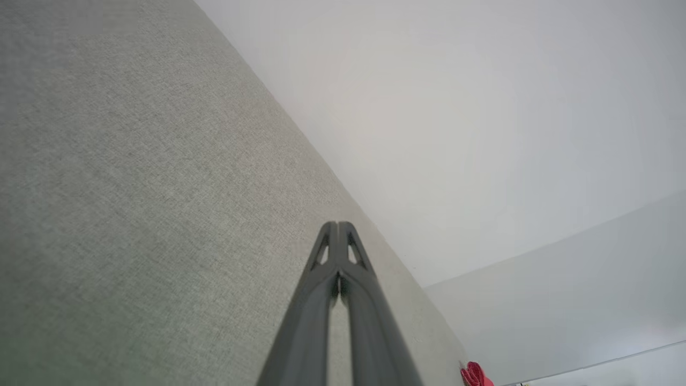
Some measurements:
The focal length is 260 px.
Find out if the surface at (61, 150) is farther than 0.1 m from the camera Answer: Yes.
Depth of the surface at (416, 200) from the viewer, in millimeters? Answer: 678 mm.
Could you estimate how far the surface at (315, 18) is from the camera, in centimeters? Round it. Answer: About 49 cm.
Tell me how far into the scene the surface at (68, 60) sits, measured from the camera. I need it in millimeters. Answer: 163 mm from the camera.
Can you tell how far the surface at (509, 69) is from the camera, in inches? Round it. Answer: I'd say 19 in.
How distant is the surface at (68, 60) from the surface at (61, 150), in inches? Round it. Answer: Straight line: 3 in.
